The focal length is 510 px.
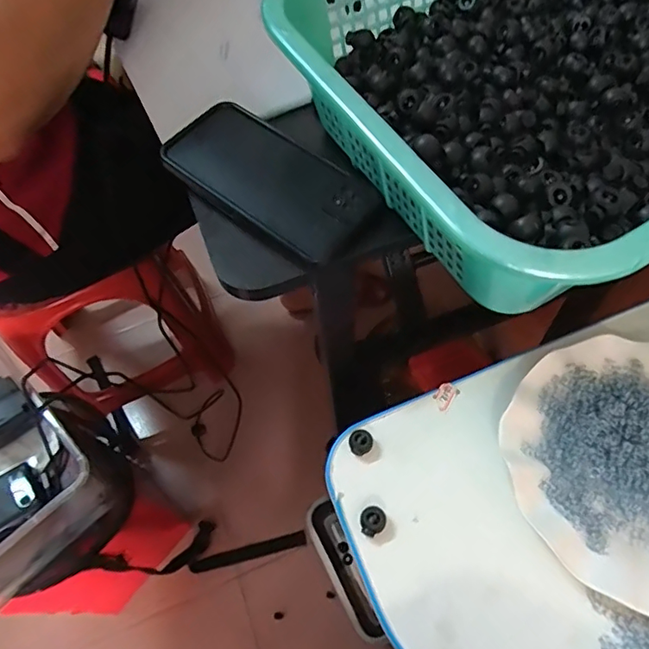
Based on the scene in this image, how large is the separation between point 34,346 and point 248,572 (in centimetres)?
54.8

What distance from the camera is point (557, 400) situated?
1.233 feet

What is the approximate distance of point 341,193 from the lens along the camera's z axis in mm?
366

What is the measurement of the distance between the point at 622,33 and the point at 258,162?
0.287 meters

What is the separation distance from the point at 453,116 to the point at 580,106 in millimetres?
90

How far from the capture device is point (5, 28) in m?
0.360

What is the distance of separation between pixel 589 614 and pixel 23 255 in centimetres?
70.0

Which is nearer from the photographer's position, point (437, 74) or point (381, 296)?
point (437, 74)

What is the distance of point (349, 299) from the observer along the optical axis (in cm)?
53.1

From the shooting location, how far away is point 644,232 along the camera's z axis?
22.7 centimetres

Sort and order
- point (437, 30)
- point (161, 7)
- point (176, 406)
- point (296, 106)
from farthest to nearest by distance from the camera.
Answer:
point (176, 406) > point (161, 7) > point (296, 106) > point (437, 30)

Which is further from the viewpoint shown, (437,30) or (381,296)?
(381,296)

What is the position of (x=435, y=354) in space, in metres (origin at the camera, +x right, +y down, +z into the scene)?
(0.128, 0.034, 0.591)

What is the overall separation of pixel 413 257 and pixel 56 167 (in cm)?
44.7

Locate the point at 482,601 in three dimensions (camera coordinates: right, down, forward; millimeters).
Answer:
(101, 178, 332)

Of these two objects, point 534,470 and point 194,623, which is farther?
point 194,623

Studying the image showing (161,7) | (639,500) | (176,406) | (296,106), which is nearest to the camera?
(639,500)

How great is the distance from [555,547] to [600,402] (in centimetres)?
10.7

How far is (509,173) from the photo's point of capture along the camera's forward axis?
31.9 cm

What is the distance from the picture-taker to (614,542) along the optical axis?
33.4 cm

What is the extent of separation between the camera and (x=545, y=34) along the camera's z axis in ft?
1.268

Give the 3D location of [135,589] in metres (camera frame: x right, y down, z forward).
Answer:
(-0.339, 0.474, 0.935)

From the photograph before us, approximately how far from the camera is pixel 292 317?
1205 mm
